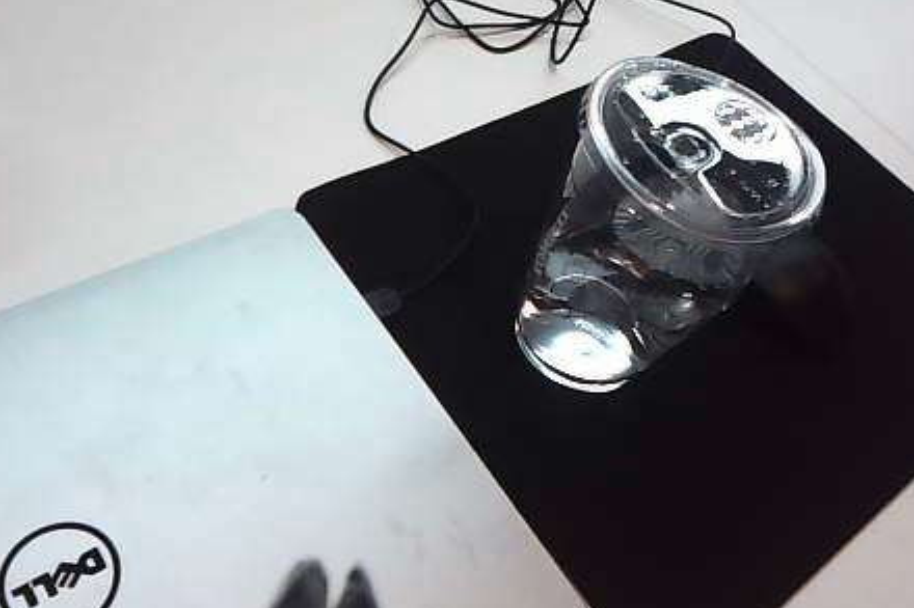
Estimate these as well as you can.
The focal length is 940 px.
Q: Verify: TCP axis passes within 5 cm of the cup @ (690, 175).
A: no
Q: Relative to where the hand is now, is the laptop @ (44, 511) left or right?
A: left
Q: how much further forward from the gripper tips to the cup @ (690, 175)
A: 24.6 cm
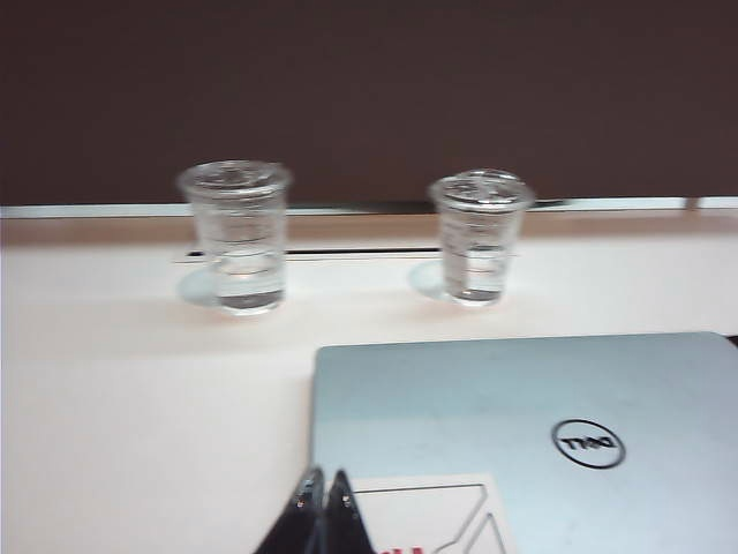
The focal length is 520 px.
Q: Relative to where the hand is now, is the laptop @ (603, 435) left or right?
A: right
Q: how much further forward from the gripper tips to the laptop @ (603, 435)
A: 17.0 cm
